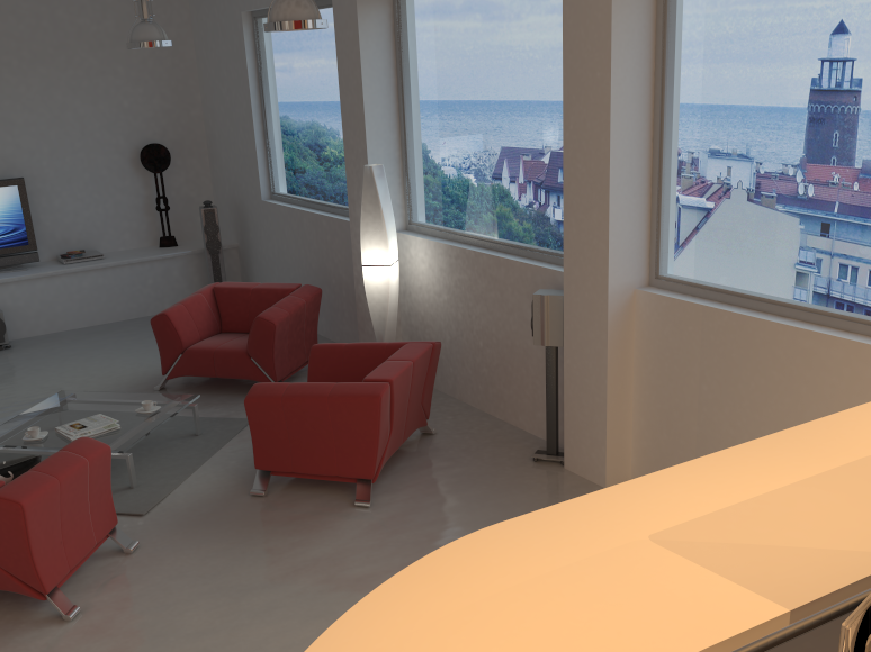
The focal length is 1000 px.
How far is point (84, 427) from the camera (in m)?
6.71
